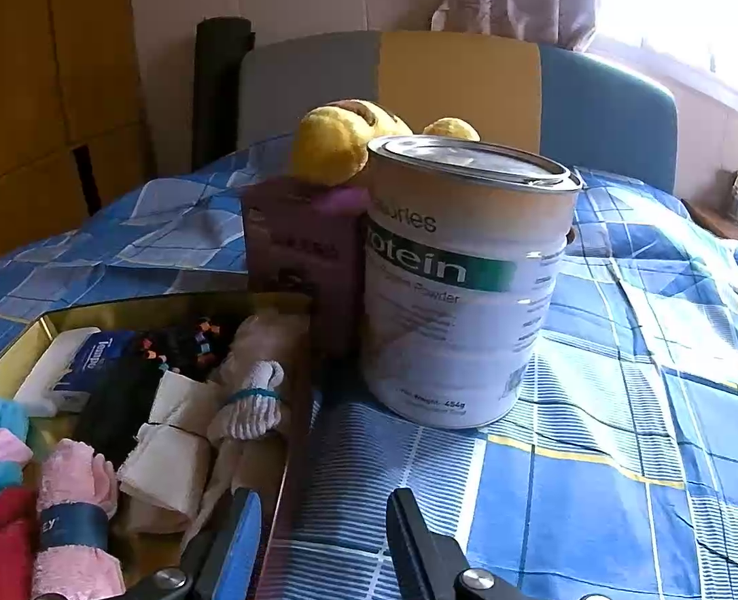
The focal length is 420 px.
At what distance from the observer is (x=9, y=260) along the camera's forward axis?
615 millimetres

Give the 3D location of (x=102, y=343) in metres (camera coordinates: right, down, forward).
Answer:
(-0.212, 0.026, 0.284)

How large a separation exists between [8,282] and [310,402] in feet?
2.149

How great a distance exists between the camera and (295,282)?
315 mm

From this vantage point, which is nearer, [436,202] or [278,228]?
[436,202]

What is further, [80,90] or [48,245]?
[80,90]

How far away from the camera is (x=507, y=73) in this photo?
33.05 inches

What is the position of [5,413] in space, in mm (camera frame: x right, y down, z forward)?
(-281, 72, 224)

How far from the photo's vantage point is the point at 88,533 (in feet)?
0.481

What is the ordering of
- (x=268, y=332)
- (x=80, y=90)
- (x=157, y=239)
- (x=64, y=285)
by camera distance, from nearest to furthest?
(x=268, y=332) → (x=64, y=285) → (x=157, y=239) → (x=80, y=90)

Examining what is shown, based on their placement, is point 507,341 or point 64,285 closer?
point 507,341

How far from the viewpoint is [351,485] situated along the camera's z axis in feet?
0.701

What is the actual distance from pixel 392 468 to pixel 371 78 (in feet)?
3.072

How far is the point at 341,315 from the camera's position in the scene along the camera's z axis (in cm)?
30.5

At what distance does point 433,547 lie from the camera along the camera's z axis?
81mm

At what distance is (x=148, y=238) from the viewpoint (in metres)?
0.577

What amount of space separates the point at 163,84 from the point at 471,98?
1.036 meters

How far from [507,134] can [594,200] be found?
30.8 centimetres

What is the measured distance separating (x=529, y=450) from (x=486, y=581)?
0.661 ft

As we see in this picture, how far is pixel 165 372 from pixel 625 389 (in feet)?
1.176

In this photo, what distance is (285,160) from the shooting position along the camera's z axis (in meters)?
0.762

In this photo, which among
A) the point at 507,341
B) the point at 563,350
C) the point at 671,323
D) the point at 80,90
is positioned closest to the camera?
the point at 507,341

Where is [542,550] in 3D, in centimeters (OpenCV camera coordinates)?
(10.0, 12.9, 18.4)
